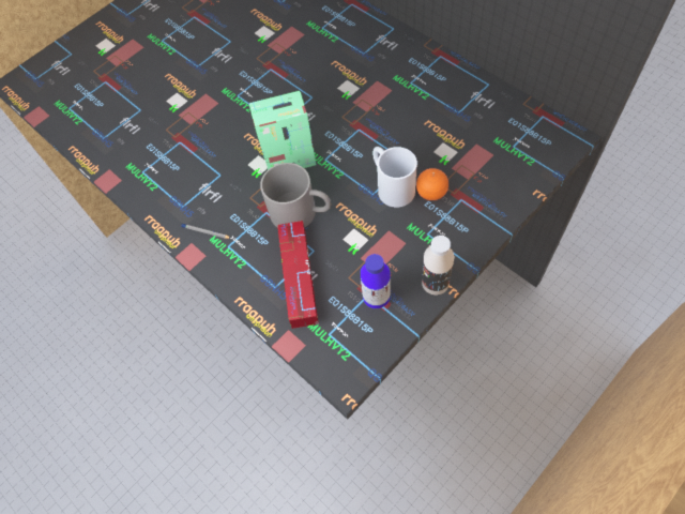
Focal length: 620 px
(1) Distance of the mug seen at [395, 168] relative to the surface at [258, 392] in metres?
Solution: Estimated: 0.85 m.
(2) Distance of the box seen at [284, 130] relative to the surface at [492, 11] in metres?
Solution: Estimated: 0.48 m.
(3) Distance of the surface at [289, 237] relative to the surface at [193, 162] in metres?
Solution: Estimated: 0.30 m.
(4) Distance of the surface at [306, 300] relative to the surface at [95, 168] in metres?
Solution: Estimated: 0.57 m.
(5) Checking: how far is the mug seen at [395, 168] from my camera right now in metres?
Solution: 1.21 m or so.
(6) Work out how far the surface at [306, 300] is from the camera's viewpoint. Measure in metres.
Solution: I'd say 1.08 m.
